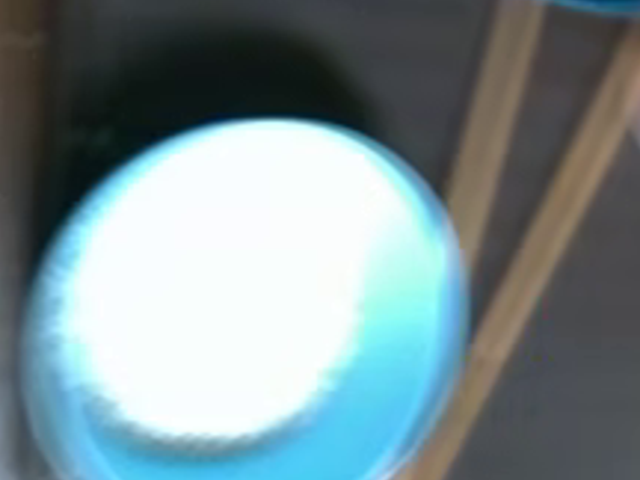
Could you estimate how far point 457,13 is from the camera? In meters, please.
0.325
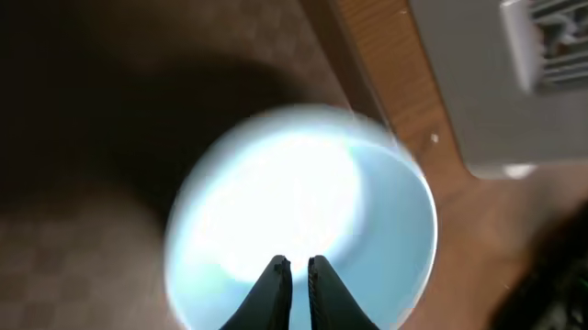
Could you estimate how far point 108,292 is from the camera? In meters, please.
0.146
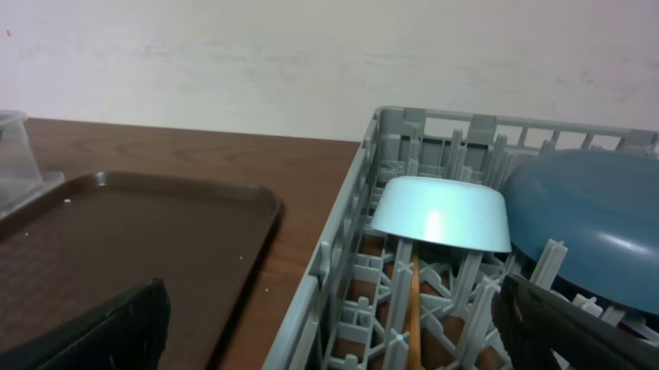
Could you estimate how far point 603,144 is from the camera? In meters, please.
0.452
